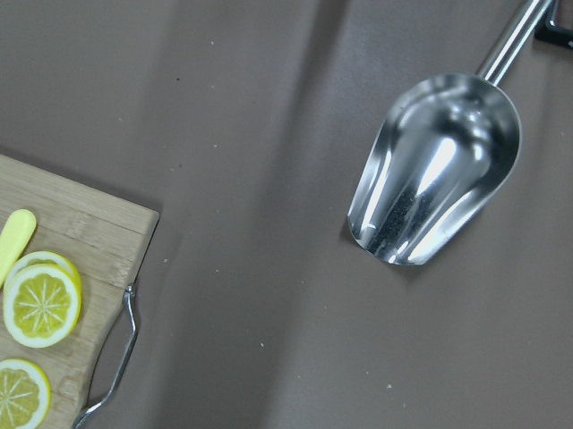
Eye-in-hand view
What's the range from the camera to the surface at column 124, row 97? Reply in plain English. The surface at column 124, row 97 sits about 35.7 cm away.
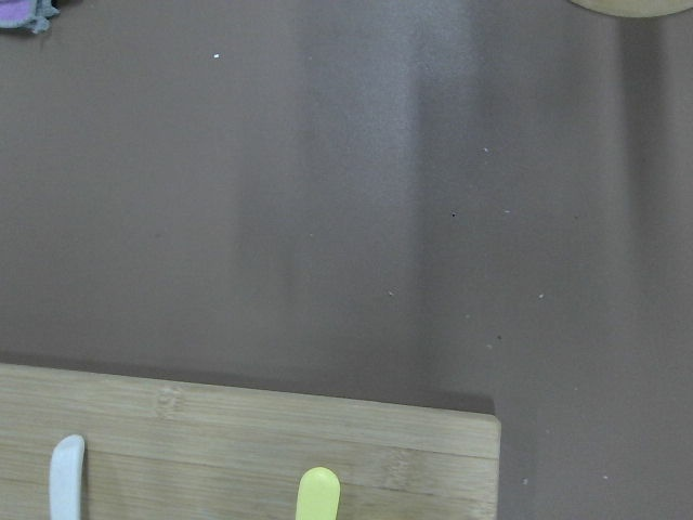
What's the range from the camera to the surface at column 5, row 259? Reply in plain English. The surface at column 5, row 259 sits about 32.9 cm away.
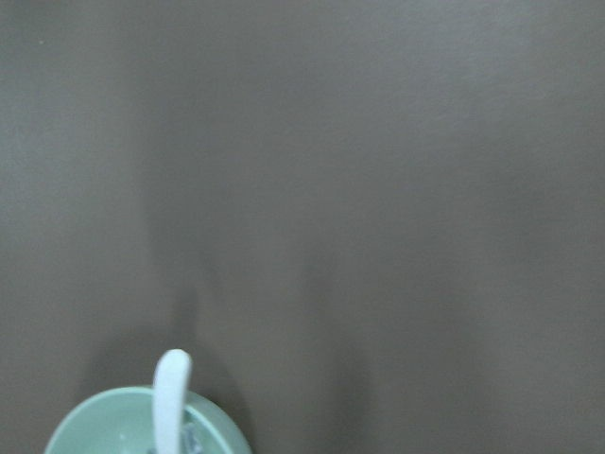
What's the range from the camera to the surface at column 331, row 202? Reply in plain English. The surface at column 331, row 202 sits about 28.0 cm away.
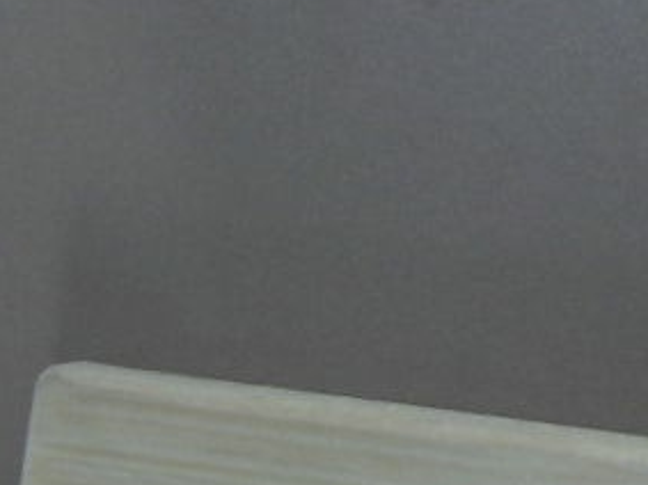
What's the range from the camera to the surface at column 42, row 305? Reply in plain English. The surface at column 42, row 305 sits about 22.5 cm away.
